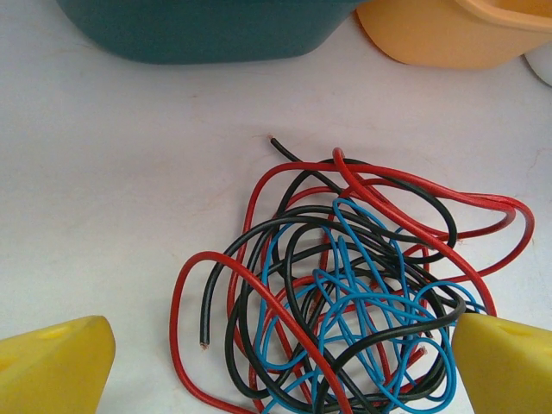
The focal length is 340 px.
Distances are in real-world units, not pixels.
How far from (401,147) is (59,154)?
0.607 feet

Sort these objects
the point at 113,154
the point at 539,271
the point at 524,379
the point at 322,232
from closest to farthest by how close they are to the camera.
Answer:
the point at 524,379, the point at 113,154, the point at 322,232, the point at 539,271

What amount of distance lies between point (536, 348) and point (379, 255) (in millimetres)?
104

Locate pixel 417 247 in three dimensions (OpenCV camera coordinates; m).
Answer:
(0.077, 0.023, 0.184)

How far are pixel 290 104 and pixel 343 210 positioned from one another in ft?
0.221

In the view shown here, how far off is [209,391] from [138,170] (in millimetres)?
101

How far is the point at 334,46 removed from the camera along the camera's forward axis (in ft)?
0.684

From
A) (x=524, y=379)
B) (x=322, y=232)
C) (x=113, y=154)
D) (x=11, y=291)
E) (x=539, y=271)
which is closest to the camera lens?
(x=524, y=379)

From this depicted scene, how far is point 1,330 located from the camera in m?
0.123

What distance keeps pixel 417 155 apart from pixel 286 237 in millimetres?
108

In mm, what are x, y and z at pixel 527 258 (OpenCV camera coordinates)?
(177, 37, 237)

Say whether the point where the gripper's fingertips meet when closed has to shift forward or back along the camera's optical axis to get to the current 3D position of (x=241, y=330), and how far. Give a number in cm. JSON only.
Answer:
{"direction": "forward", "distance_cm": 4.3}

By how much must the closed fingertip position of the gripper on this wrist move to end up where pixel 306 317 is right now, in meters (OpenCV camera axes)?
(0.013, 0.018, 0.068)

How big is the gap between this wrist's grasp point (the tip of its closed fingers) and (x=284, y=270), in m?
0.057

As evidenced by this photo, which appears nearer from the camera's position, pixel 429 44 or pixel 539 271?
pixel 429 44

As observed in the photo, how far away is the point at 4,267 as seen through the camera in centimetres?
12.7

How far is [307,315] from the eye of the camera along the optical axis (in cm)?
16.1

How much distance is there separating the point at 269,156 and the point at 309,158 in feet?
0.076

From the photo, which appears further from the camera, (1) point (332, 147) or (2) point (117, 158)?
(1) point (332, 147)

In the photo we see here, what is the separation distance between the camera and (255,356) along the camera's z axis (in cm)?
13.5

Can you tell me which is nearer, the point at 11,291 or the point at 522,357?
the point at 522,357

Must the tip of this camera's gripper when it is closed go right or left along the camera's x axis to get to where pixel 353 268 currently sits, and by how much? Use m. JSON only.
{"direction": "right", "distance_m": 0.038}

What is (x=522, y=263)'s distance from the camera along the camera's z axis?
0.234m

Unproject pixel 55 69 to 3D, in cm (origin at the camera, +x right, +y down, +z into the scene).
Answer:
(-9.7, -6.0, 14.7)

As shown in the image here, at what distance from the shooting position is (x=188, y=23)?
12.9cm

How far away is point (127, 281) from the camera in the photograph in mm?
141

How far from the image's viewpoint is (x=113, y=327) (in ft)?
0.447
